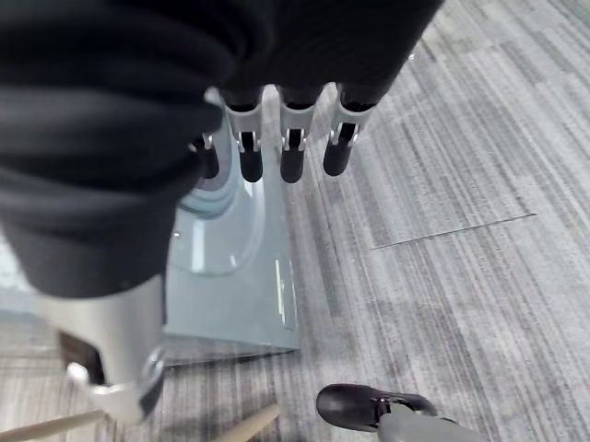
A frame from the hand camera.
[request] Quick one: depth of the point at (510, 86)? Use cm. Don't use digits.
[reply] Seventy centimetres.
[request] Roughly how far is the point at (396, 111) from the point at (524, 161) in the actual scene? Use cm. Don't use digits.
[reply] Thirty-one centimetres.
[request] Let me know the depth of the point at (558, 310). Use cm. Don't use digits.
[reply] Fifty centimetres.
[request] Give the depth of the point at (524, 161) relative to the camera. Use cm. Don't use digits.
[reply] Sixty-one centimetres.
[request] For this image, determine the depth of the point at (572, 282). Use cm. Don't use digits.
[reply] Fifty-one centimetres.
